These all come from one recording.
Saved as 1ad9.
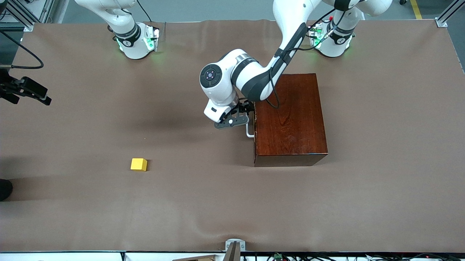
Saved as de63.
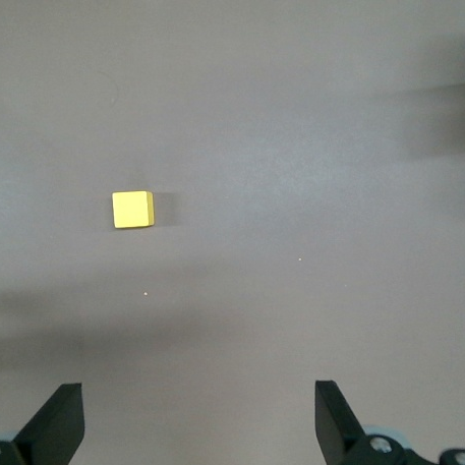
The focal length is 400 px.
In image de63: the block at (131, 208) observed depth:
56 cm.
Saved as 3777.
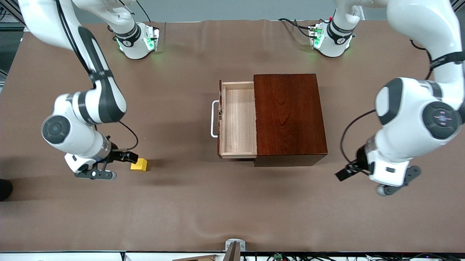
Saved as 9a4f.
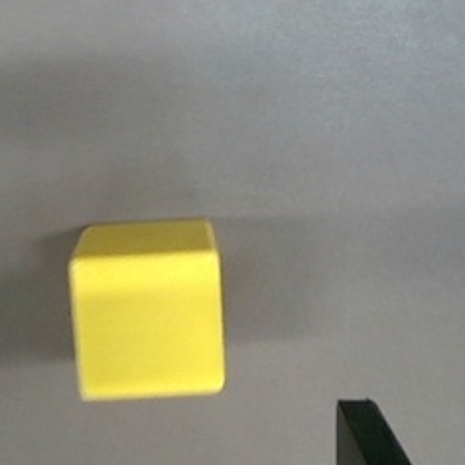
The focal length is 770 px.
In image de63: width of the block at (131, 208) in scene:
6 cm.
